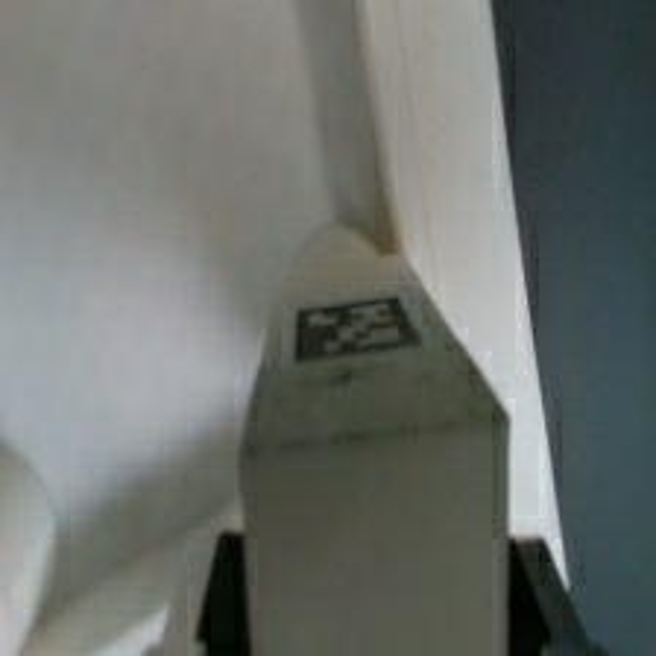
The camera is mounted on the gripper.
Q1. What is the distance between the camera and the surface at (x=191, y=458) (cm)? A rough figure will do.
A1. 14

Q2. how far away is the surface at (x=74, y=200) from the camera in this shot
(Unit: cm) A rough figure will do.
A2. 13

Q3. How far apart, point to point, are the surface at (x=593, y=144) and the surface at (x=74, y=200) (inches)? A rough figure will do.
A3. 6

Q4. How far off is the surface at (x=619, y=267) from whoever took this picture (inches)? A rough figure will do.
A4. 6

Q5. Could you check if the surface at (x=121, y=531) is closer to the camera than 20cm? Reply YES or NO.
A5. YES

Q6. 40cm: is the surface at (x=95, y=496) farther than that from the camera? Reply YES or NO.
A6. NO

